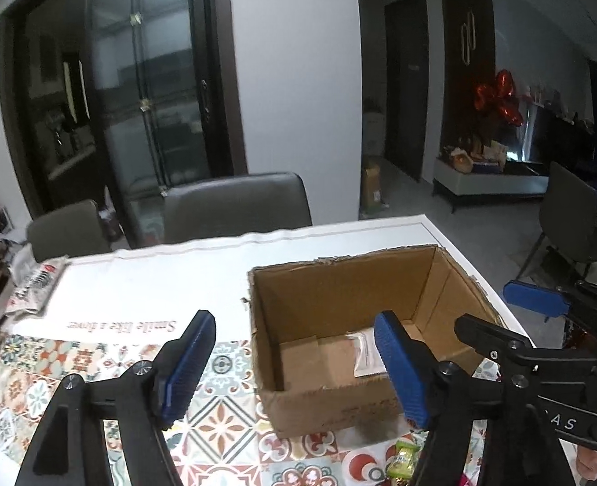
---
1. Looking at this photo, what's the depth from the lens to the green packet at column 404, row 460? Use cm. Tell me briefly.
Close to 21.1 centimetres.
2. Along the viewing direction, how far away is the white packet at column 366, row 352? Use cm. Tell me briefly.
Estimated at 33.5 centimetres.
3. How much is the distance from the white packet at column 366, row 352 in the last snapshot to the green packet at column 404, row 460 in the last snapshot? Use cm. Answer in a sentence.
My estimate is 15.9 centimetres.
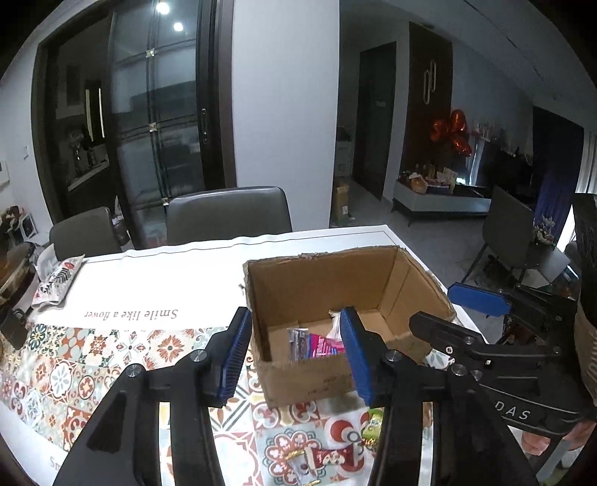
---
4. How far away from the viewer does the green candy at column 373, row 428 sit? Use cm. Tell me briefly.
About 22.8 centimetres from the camera.
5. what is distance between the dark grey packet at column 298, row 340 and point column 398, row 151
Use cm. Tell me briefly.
Looks like 253.2 centimetres.
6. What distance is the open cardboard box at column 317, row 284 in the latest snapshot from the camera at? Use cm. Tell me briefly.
Depth: 33.4 centimetres.
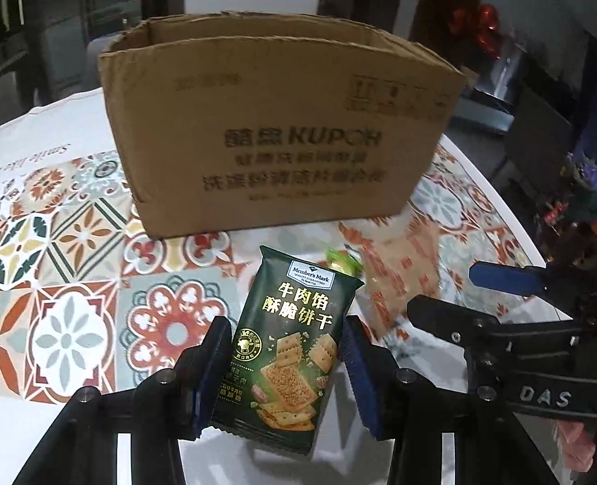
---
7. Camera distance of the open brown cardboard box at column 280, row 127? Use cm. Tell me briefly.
15.6 centimetres or so.
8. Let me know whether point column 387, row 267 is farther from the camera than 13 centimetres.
yes
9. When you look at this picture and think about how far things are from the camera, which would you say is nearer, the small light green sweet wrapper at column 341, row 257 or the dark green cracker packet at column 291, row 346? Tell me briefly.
Going with the dark green cracker packet.
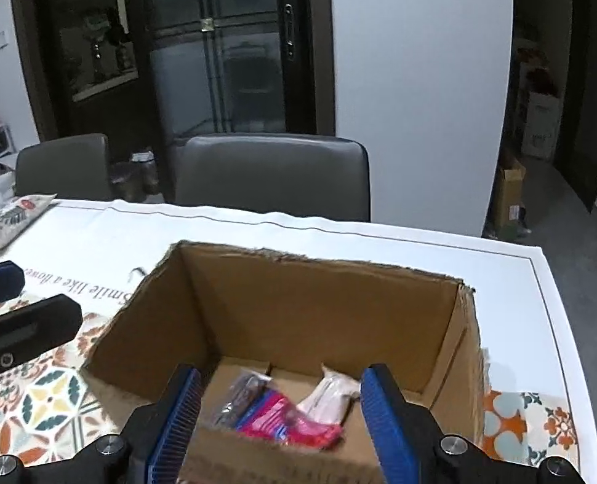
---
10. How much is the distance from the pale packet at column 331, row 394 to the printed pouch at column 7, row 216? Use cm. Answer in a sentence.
I get 73.7 centimetres.
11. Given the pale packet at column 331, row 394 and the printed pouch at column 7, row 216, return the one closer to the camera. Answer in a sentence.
That would be the pale packet.
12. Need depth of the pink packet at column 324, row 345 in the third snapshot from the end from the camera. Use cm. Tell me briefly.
About 32.7 centimetres.
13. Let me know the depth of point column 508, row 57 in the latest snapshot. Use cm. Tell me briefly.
Somewhere near 99.7 centimetres.
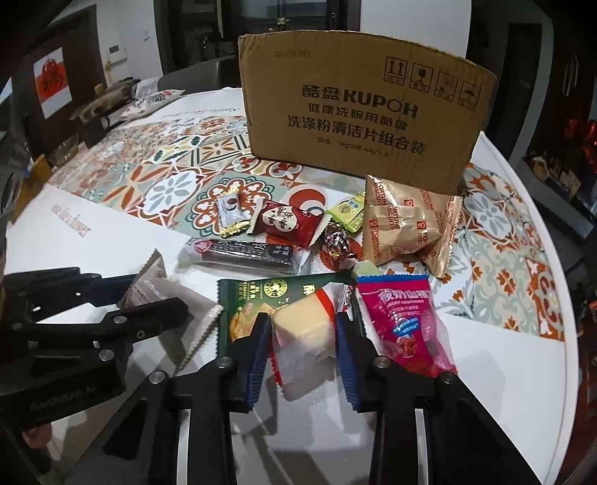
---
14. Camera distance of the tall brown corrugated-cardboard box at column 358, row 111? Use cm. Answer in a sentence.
It's about 16.9 centimetres away.
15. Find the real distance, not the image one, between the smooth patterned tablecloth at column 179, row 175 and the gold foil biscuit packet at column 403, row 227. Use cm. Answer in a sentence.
I'd say 25.9 centimetres.
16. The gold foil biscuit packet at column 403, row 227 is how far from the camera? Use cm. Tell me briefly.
14.4 centimetres.
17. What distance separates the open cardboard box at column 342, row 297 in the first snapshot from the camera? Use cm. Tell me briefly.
Looks like 32.7 centimetres.
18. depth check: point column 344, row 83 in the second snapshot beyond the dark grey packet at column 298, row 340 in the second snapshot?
yes
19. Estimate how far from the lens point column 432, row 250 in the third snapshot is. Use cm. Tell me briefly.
19.2 centimetres or so.
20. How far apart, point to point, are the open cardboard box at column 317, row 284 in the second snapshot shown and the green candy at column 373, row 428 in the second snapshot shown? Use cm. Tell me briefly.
Just about 22.7 centimetres.
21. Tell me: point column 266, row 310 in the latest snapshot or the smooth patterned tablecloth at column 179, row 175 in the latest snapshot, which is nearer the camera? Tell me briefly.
Point column 266, row 310 in the latest snapshot, it seems.
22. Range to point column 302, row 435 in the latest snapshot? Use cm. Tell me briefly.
Somewhere near 9.8 centimetres.
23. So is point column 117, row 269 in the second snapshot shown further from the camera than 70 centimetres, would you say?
no
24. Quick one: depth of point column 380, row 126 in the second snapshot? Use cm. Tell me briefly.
Depth: 245.5 centimetres.
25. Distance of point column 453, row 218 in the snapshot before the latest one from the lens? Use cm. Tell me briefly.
About 137.1 centimetres.
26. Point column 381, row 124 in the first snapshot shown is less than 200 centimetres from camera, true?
no
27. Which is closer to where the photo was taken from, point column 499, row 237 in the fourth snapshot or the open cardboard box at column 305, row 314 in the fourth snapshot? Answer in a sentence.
The open cardboard box at column 305, row 314 in the fourth snapshot sits closer.
